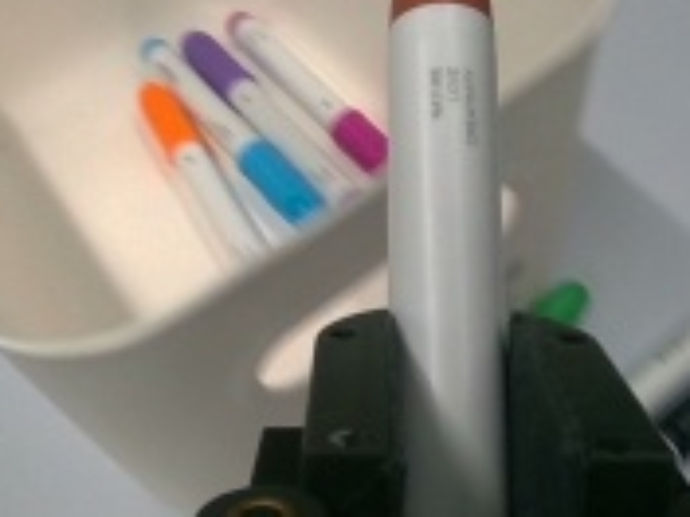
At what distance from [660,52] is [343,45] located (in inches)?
5.75

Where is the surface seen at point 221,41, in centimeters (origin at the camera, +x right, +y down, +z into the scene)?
(-5.8, -10.2, 41.1)

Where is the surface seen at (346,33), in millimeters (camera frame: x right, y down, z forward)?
(1, -97, 378)

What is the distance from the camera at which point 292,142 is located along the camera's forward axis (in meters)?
0.36

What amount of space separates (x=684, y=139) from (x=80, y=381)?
0.938ft

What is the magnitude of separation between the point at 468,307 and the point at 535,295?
0.21 metres

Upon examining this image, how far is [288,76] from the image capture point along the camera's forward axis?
14.96 inches

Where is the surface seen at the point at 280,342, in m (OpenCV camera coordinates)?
(-0.015, 0.020, 0.202)

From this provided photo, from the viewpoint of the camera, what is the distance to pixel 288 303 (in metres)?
0.19

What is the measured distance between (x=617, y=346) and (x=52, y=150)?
10.18 inches

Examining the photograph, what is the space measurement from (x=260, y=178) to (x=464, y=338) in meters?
0.26

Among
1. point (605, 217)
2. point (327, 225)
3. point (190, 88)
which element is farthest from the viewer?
point (190, 88)

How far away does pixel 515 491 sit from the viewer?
9.3 cm

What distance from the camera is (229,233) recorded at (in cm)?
34.5

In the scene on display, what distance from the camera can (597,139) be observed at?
36.9 cm

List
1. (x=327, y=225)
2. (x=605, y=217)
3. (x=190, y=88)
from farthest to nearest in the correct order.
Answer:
1. (x=190, y=88)
2. (x=605, y=217)
3. (x=327, y=225)

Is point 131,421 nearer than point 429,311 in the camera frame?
No

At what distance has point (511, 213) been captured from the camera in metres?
0.24

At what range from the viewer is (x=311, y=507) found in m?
0.07

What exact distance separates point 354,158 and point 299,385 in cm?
15.1

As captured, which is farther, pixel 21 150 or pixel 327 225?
pixel 21 150

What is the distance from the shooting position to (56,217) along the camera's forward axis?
361mm

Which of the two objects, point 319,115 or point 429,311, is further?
point 319,115
